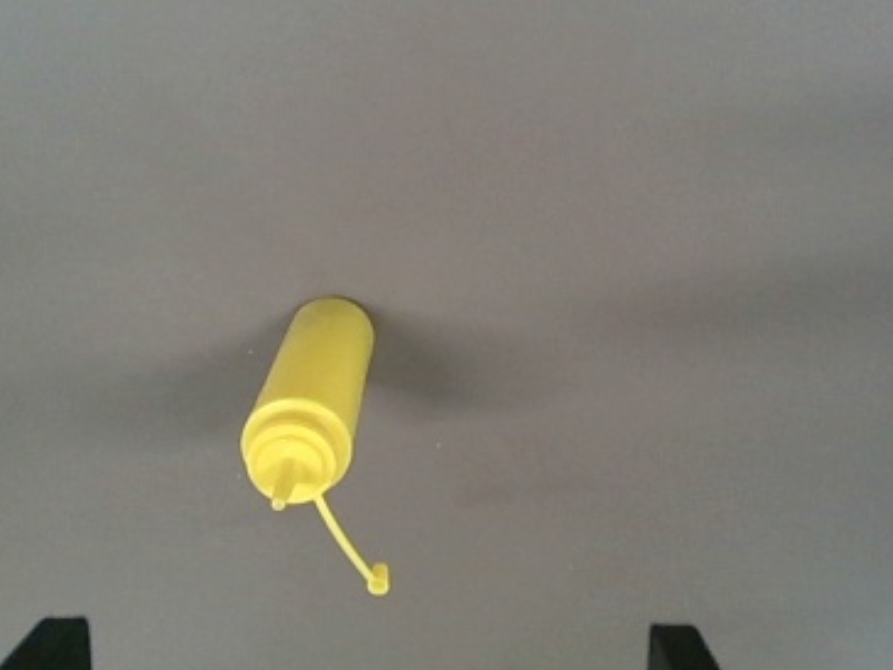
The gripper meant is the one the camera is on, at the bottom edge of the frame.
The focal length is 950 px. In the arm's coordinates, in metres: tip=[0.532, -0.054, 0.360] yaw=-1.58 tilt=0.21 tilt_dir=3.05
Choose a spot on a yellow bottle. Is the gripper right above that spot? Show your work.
Yellow bottle: at (300, 428)
Where the gripper would land: (423, 191)
Offset right in the picture ≈ -0.049 m
Offset up in the picture ≈ -0.069 m
Picture right, in the arm's axes = (cos(yaw), sin(yaw)) = (cos(-1.58), sin(-1.58)) = (-0.009, -1.000)
Picture up, in the arm's axes = (-sin(yaw), cos(yaw)) = (1.000, -0.009)
Move = offset right × picture right + offset up × picture up = -0.049 × (-0.009, -1.000) + (-0.069) × (1.000, -0.009) = (-0.069, 0.050) m
Target = tip + move = (0.532, -0.054) + (-0.069, 0.050) = (0.463, -0.004) m
Distance to move = √((-0.069)² + 0.050²) = 0.085 m
Lined up (within 0.02 m)? 0.085 ≥ 0.02, so no
